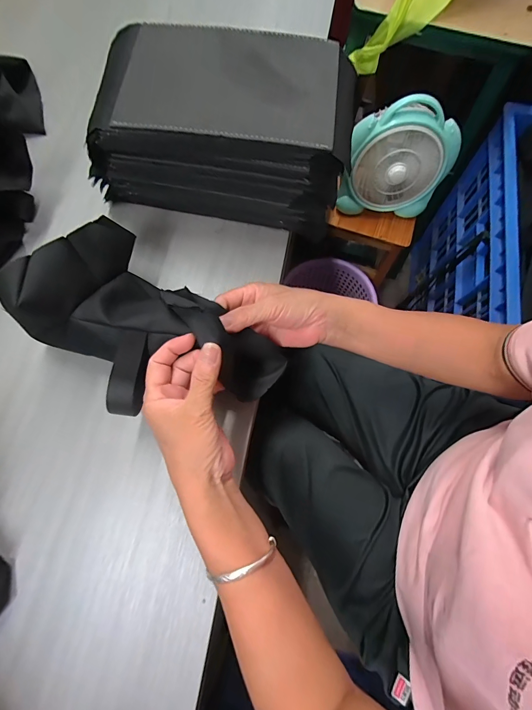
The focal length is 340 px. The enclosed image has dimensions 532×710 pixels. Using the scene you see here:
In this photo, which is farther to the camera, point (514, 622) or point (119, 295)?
point (119, 295)

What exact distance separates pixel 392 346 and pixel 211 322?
7.88 inches

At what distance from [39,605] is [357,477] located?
14.60 inches

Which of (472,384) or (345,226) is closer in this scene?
(472,384)

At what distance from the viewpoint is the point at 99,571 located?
0.340 meters

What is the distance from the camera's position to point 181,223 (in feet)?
1.531

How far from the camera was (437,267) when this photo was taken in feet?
3.169

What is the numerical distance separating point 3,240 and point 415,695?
2.318ft

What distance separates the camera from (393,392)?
1.611ft

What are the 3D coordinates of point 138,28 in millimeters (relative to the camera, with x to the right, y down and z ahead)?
(-141, -359, 371)

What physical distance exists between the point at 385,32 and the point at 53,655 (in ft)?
3.242

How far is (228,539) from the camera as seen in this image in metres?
0.271

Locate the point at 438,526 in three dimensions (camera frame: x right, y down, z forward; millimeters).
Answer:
(182, 180, 355)

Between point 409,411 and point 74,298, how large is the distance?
444 millimetres

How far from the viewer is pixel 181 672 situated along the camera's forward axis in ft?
1.046

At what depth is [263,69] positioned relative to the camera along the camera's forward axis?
0.356 m

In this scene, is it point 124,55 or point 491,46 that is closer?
point 124,55

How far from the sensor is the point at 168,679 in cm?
31.7

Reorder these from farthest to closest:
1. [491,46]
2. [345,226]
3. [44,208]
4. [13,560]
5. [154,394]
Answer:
[345,226], [491,46], [44,208], [13,560], [154,394]

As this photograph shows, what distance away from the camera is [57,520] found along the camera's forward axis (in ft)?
1.168

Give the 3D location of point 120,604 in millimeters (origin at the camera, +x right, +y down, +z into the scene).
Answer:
(-144, 247, 334)

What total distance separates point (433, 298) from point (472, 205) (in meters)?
0.243

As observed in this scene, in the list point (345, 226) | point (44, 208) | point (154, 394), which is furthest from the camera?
point (345, 226)
